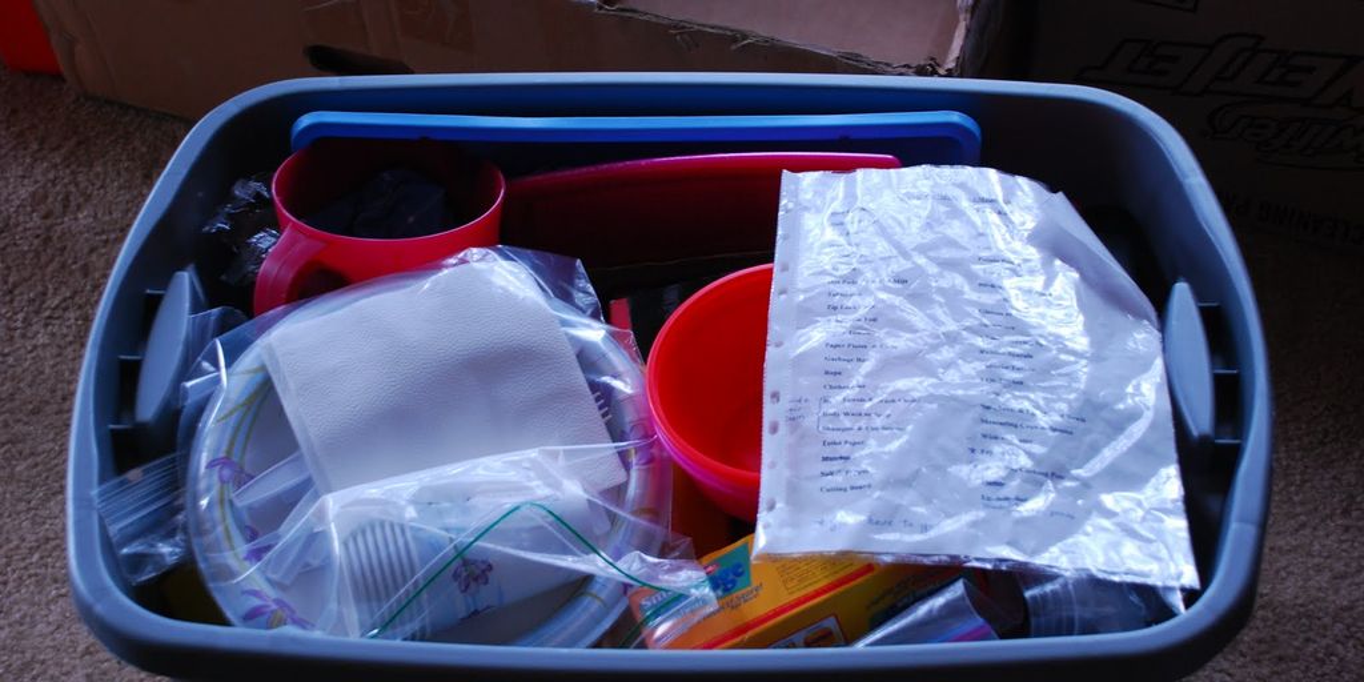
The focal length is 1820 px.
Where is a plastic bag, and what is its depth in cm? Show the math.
Position in the image: (449, 510)
Opposite edges: (195, 453), (666, 477)
Apparent size = sqrt((666 - 195)^2 + (477 - 453)^2) = 472 px
True size ≈ 24.3 cm
Distance from the camera = focal length * true size / apparent size = 1820 * 24.3 / 472 = 93.7 cm
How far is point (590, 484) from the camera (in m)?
0.949
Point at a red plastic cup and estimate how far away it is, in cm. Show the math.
Position in the image: (717, 388)
Opposite edges: (717, 281), (717, 505)
Apparent size = 505 - 281 = 224 px
True size ≈ 12.9 cm
Distance from the camera = focal length * true size / apparent size = 1820 * 12.9 / 224 = 104.8 cm
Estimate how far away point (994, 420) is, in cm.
92.7
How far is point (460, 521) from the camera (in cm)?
90.9
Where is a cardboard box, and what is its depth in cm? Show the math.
Position in the image: (797, 600)
Opposite edges: (636, 616), (961, 574)
Apparent size = sqrt((961 - 636)^2 + (616 - 574)^2) = 328 px
True size ≈ 16.5 cm
Distance from the camera = focal length * true size / apparent size = 1820 * 16.5 / 328 = 91.6 cm
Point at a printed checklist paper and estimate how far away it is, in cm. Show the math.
Position in the image: (965, 384)
Opposite edges: (781, 224), (1194, 580)
Apparent size = sqrt((1194 - 781)^2 + (580 - 224)^2) = 545 px
True size ≈ 28.3 cm
Distance from the camera = focal length * true size / apparent size = 1820 * 28.3 / 545 = 94.5 cm
